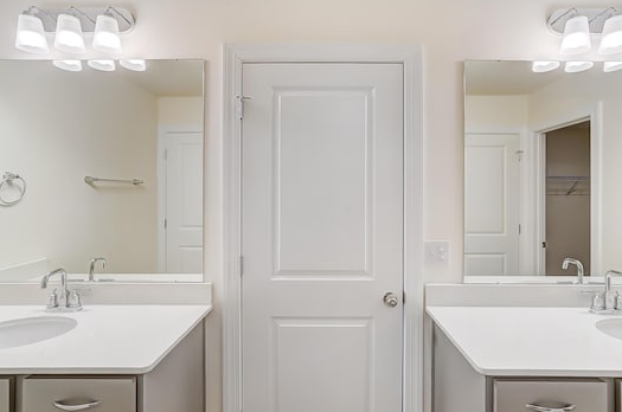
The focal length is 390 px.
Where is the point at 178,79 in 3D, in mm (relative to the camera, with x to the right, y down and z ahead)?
(-616, -590, 1838)

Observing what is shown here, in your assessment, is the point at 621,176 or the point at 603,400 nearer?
the point at 603,400

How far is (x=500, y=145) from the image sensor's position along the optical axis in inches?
68.8

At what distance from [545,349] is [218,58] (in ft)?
5.85

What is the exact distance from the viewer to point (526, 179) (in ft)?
5.71

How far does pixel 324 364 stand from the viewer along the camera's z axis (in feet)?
6.02

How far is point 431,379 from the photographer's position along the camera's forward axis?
1792 millimetres

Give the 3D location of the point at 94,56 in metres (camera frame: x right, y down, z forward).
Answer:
(-1.01, -0.70, 1.86)

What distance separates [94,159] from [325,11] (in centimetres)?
128

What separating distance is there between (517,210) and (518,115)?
44 centimetres

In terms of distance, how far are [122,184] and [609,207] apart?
2.26 metres

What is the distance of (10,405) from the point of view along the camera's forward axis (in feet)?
4.14

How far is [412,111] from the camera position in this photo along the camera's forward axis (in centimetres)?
177

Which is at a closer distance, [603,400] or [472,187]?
[603,400]

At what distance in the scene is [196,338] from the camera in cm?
179

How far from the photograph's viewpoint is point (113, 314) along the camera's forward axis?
1727 mm

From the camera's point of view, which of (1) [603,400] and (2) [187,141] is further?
(2) [187,141]

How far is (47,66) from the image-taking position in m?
1.86

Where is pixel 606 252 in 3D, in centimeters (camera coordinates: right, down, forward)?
(136, 22, 172)

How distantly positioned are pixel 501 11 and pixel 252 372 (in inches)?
80.8

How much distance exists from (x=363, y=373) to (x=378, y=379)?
76 mm
